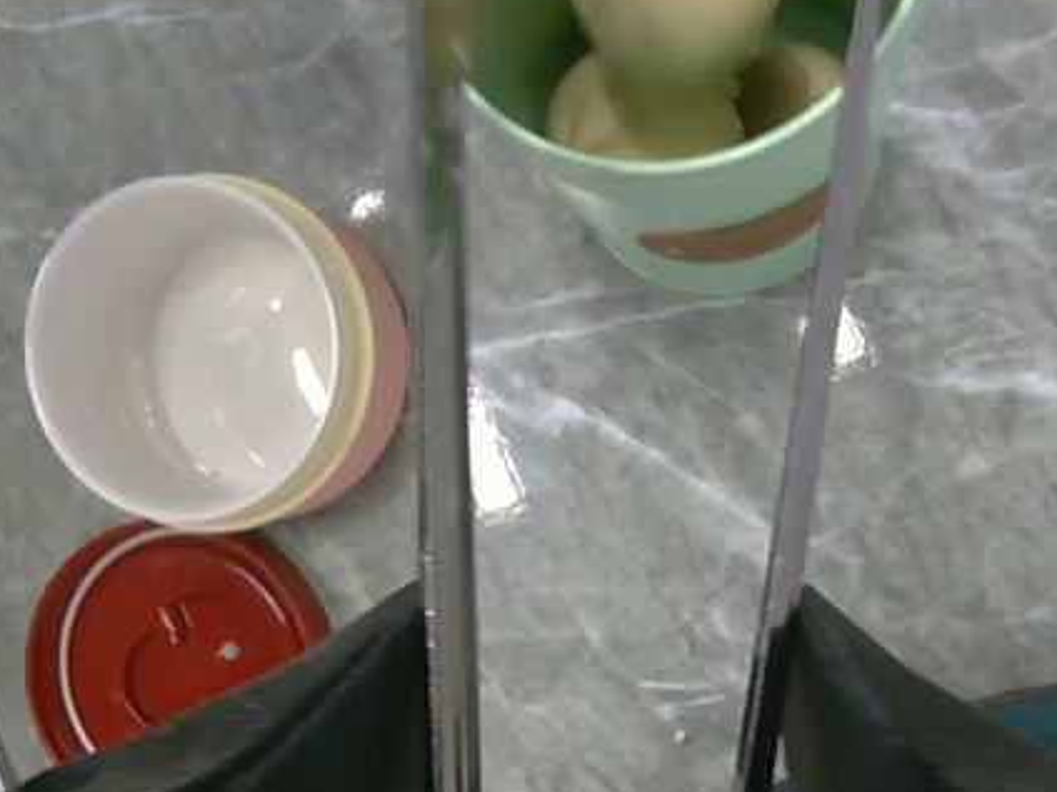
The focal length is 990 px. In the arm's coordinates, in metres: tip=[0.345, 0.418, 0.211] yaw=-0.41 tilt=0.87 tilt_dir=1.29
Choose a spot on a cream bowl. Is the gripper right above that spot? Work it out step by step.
Cream bowl: at (201, 351)
Spot straight below the gripper: (718, 529)
Offset right in the image ≈ -0.185 m
Offset up in the image ≈ 0.062 m
Image right, in the arm's axes = (cos(yaw), sin(yaw)) = (cos(-0.41), sin(-0.41)) = (0.917, -0.399)
Image up, in the arm's axes = (-sin(yaw), cos(yaw)) = (0.399, 0.917)
Move = offset right × image right + offset up × image up = -0.185 × (0.917, -0.399) + 0.062 × (0.399, 0.917) = (-0.145, 0.131) m
Target = tip + move = (0.345, 0.418) + (-0.145, 0.131) = (0.200, 0.549) m
Length of the move = √((-0.145)² + 0.131²) = 0.195 m
Lined up (within 0.02 m)? 0.195 ≥ 0.02, so no
